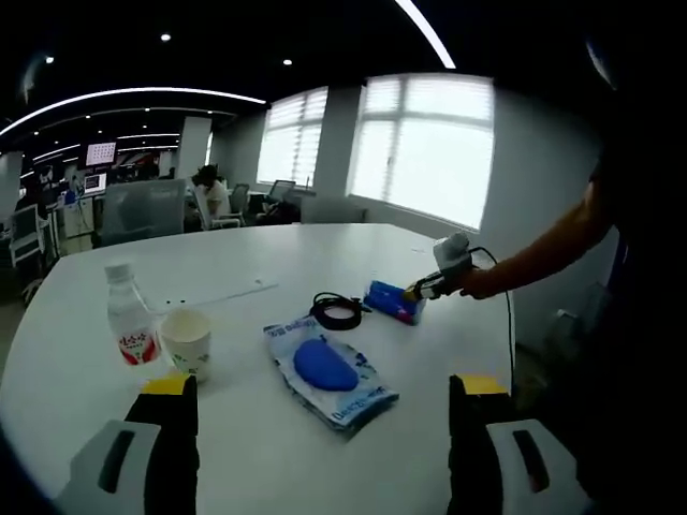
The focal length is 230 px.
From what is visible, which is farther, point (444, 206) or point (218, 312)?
point (444, 206)

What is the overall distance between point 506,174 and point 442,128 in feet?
2.553

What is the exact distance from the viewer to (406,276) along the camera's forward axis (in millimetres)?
658

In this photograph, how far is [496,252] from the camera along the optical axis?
1642 millimetres

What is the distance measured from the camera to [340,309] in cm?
45.9

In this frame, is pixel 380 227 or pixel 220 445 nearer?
pixel 220 445

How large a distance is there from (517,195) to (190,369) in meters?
2.225

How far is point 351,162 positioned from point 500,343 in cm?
264.5

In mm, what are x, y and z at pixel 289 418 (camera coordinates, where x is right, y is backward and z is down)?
(-55, -223, 178)

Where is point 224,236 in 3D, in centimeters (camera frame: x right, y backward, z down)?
(-43.9, -82.0, -12.9)

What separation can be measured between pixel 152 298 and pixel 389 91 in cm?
287.0

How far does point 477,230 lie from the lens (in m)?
1.755

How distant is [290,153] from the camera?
3.410 m

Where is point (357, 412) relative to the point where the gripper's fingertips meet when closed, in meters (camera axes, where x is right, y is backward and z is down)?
(0.030, -0.108, 0.121)

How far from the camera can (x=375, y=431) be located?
218mm

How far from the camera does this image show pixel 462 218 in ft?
6.137

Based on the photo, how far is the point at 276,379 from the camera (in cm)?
27.8

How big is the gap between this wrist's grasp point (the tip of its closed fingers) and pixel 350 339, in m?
0.264

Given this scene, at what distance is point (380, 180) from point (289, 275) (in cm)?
221.3

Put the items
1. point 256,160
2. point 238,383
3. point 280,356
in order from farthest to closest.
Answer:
point 256,160, point 280,356, point 238,383

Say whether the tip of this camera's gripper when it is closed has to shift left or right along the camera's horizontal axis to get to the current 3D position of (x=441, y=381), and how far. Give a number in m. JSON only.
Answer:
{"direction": "right", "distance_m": 0.169}

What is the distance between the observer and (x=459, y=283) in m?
0.403

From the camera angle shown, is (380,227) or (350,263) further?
(380,227)

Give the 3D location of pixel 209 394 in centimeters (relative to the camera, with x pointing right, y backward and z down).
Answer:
(-16.3, -22.9, 16.2)

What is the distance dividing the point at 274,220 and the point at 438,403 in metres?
2.588

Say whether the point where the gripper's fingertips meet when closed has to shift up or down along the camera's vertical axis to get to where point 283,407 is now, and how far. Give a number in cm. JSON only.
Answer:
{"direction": "down", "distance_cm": 12.0}

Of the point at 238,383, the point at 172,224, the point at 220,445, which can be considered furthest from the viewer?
the point at 172,224
